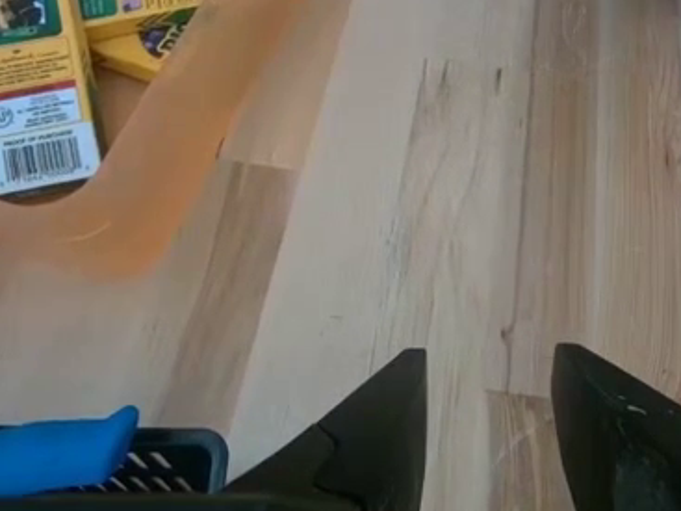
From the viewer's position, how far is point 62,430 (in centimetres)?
15.6

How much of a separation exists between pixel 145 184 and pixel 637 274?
0.195 m

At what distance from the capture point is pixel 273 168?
0.276 metres

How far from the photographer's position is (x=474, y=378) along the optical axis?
0.224 m

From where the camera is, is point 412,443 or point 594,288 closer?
point 412,443

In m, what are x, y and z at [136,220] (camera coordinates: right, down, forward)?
(-0.071, -0.012, 0.228)

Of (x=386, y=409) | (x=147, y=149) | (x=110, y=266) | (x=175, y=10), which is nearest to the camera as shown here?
(x=386, y=409)

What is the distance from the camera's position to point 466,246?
250mm

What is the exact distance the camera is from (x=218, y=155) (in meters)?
0.281

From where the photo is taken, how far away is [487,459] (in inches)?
8.27

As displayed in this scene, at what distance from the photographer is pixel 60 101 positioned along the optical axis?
0.274 m

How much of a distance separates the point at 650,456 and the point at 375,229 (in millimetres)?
198

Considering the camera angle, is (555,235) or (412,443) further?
(555,235)

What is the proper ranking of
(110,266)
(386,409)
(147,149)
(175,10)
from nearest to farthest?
(386,409)
(147,149)
(110,266)
(175,10)

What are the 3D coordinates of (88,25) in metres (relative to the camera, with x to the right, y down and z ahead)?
(-0.111, -0.103, 0.293)

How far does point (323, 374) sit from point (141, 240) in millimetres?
85

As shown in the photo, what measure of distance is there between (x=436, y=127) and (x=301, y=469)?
0.777 ft

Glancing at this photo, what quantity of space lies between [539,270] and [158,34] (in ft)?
0.676

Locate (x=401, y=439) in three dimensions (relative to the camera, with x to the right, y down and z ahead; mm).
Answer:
(8, 23, 73)

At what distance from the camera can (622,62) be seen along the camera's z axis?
291mm

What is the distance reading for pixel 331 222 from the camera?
0.855 ft

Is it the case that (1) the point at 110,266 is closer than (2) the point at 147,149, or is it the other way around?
(2) the point at 147,149

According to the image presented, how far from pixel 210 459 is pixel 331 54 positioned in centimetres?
20.8
